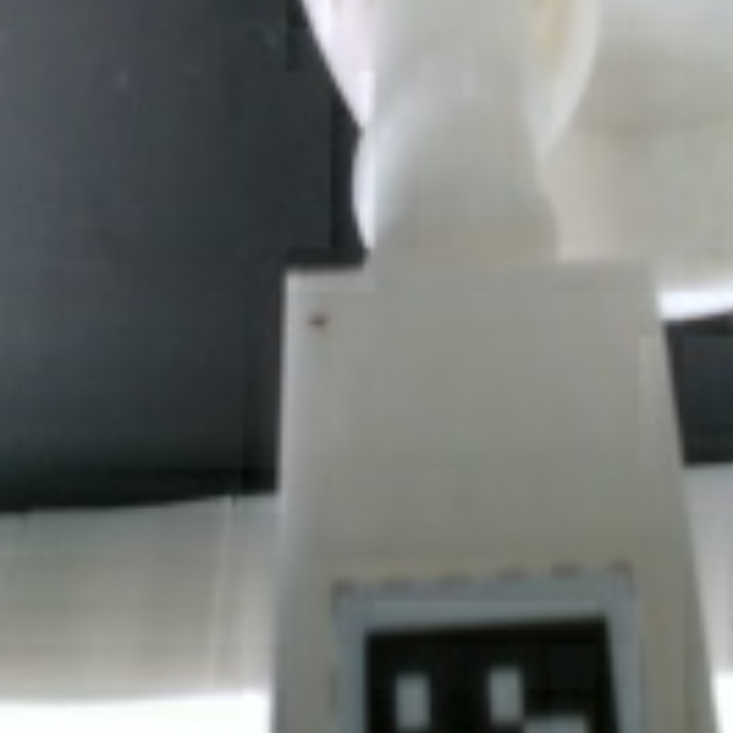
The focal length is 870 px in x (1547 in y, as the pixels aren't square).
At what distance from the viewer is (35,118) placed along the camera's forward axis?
167mm

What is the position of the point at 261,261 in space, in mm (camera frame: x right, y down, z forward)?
(-21, -12, 178)

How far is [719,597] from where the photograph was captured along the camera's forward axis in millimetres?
179

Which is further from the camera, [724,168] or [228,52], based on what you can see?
[228,52]

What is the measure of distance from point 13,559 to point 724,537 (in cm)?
16.7

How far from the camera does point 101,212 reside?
6.92 inches

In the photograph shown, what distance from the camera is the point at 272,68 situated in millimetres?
157

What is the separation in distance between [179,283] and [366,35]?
0.080 m

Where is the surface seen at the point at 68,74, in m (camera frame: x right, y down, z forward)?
(-0.053, -0.029, 0.162)

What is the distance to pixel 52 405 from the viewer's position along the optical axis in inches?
8.00

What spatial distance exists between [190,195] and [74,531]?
7.2 cm

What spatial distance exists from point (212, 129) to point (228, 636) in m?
0.068

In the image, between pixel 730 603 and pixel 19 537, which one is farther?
pixel 19 537

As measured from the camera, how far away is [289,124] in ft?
0.531

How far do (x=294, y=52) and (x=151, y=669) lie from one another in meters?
0.089

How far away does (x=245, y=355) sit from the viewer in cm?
19.0

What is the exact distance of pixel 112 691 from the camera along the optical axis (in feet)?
0.652

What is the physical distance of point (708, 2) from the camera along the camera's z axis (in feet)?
0.437

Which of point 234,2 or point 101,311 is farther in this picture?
point 101,311

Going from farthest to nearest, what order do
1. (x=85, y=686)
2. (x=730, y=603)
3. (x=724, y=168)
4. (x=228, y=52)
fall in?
(x=85, y=686) → (x=730, y=603) → (x=228, y=52) → (x=724, y=168)

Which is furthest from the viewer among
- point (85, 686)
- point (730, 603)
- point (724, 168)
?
point (85, 686)

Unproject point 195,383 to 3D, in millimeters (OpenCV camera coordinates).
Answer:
(-38, 2, 196)

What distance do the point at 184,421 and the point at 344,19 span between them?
0.101m
